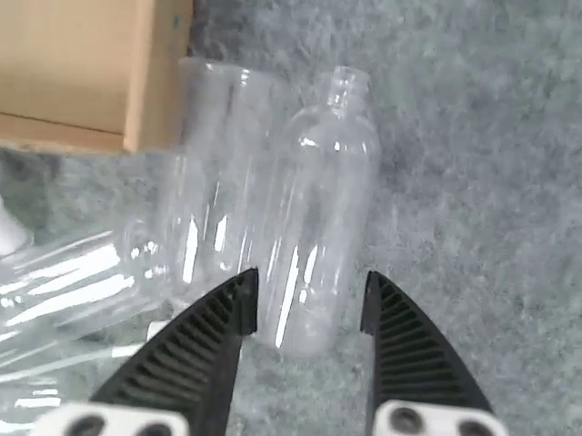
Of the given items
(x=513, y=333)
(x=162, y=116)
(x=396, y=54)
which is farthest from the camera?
(x=513, y=333)

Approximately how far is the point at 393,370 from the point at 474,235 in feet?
0.406

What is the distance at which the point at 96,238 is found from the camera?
18.6cm

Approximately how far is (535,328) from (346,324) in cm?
9.4

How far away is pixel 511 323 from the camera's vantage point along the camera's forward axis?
0.203 meters

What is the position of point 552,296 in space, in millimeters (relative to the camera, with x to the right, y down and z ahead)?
(124, 38, 202)

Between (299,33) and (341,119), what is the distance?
4.1 centimetres

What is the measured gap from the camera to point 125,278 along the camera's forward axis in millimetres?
190

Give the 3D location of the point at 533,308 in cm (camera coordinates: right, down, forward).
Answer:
(11.5, 4.4, 20.2)

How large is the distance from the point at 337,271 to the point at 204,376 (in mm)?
114

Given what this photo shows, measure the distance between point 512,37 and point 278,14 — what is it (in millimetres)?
104

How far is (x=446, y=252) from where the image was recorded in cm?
19.5

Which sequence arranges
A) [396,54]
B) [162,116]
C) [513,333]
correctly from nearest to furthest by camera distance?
1. [162,116]
2. [396,54]
3. [513,333]

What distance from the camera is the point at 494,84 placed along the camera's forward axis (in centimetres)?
18.5

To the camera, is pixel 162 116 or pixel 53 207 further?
pixel 53 207

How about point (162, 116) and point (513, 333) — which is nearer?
point (162, 116)

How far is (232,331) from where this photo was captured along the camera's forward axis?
0.106 m

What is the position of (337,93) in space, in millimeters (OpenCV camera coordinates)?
(17, -56, 182)

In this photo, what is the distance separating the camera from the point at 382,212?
19.1cm

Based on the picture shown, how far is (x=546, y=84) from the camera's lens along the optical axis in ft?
0.612

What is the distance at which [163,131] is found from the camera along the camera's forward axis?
0.518 feet

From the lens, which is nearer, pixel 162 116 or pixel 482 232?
pixel 162 116

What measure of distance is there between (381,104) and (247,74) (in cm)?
6.1
